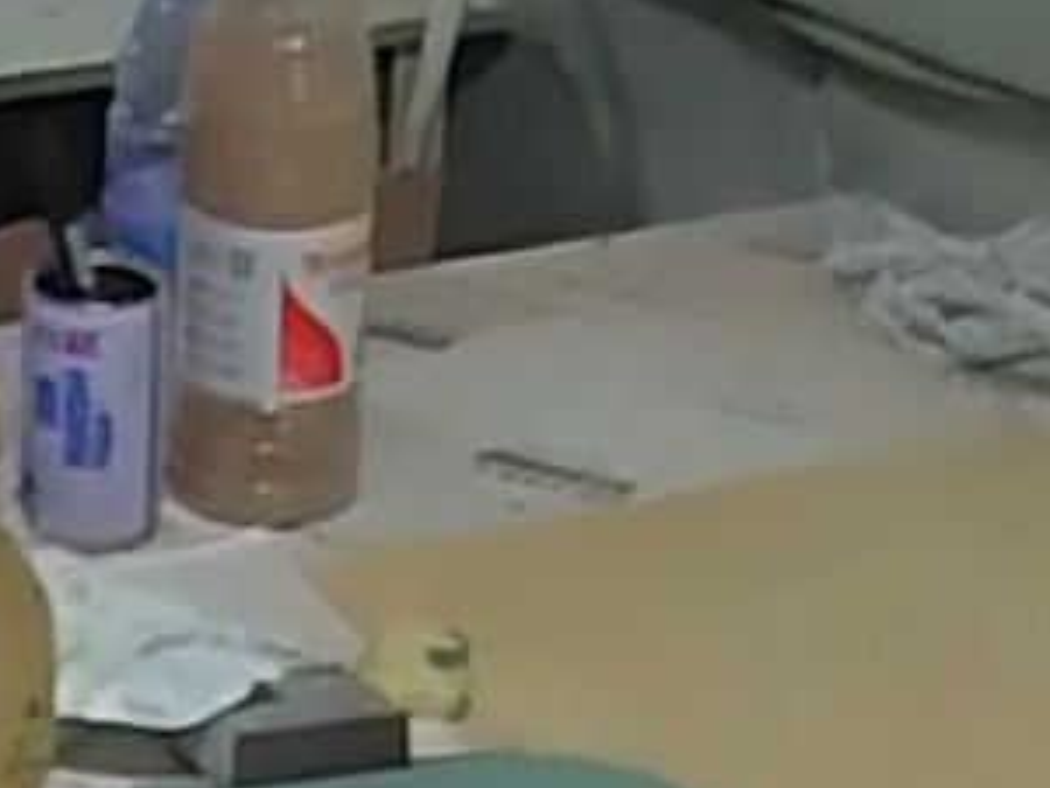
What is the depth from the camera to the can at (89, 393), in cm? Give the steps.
Edges: (74, 232), (70, 551)
Physical span across the line of sight ≈ 14.3 cm
Span in pixels = sqrt((74 - 70)^2 + (551 - 232)^2) = 319 px
Focal length ≈ 2460 px
Depth = focal length * physical span / span in pixels = 2460 * 14.3 / 319 = 110.3 cm
